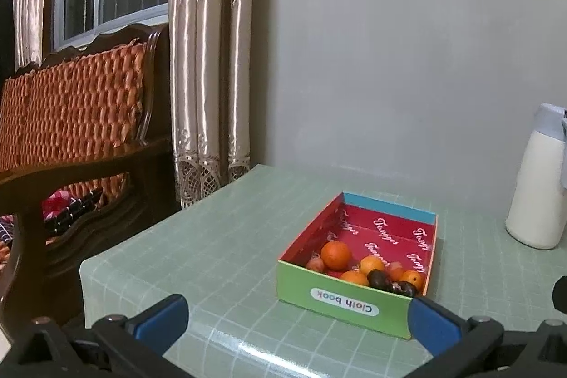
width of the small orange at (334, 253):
4.1 cm.
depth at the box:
54.9 cm.
